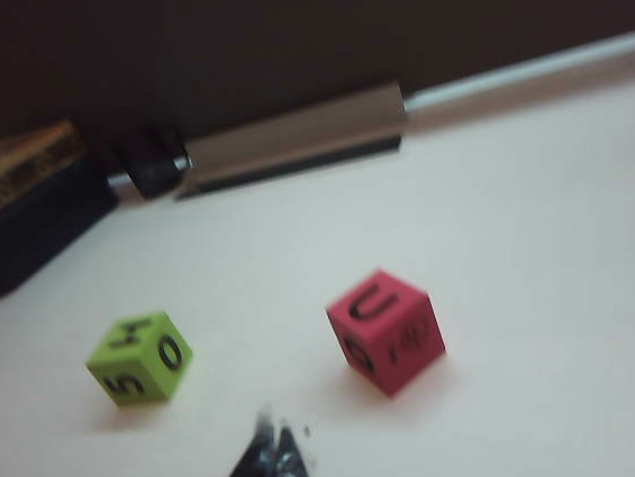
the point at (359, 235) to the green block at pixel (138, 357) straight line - 0.24 m
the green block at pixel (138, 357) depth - 0.39 m
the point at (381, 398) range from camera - 0.33 m
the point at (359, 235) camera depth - 0.52 m
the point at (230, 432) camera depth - 0.36 m
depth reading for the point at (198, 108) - 0.84 m
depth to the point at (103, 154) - 0.94 m
